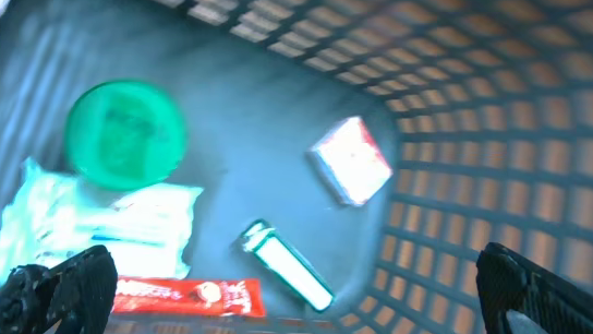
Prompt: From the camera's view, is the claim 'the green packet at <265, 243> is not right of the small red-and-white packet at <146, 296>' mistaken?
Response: Yes

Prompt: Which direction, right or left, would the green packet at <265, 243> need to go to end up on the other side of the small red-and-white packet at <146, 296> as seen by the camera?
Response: Left

